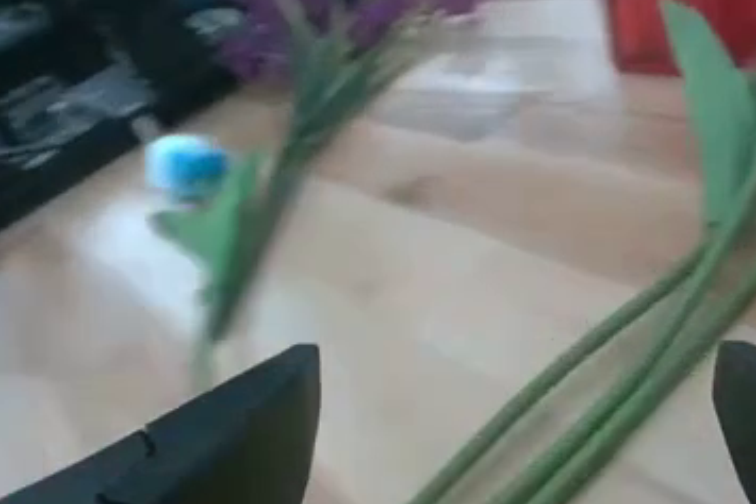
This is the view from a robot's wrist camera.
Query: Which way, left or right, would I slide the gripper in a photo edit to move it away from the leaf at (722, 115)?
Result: left
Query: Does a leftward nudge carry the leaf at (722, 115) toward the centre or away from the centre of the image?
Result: toward the centre
